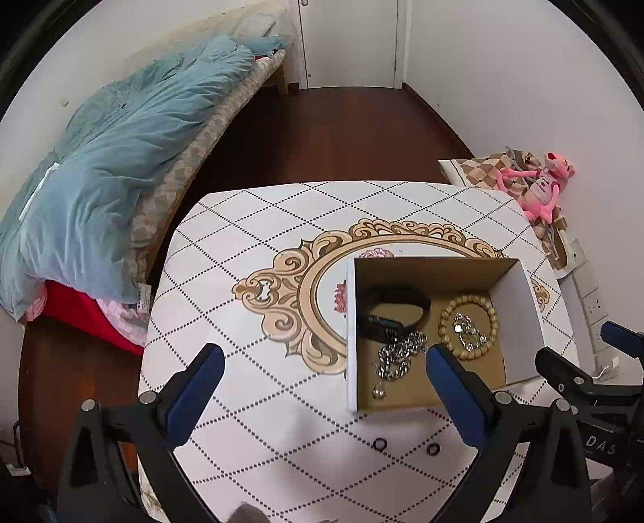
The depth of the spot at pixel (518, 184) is 62 cm.
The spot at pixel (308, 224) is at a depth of 32 cm.
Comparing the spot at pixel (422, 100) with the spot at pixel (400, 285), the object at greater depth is the spot at pixel (422, 100).
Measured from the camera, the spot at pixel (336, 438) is 19 cm away.
